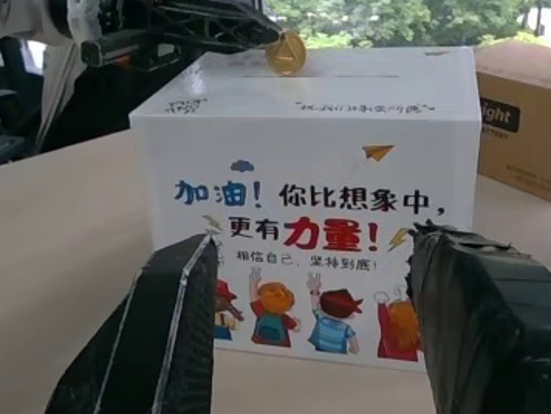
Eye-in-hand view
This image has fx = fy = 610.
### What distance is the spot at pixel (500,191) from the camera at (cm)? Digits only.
51.8

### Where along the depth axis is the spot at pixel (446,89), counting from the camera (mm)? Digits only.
315

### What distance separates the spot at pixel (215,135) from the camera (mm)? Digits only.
308

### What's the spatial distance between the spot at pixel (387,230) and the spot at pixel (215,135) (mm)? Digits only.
98

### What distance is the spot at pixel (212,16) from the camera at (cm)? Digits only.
33.8

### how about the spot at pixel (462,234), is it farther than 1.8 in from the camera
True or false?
True

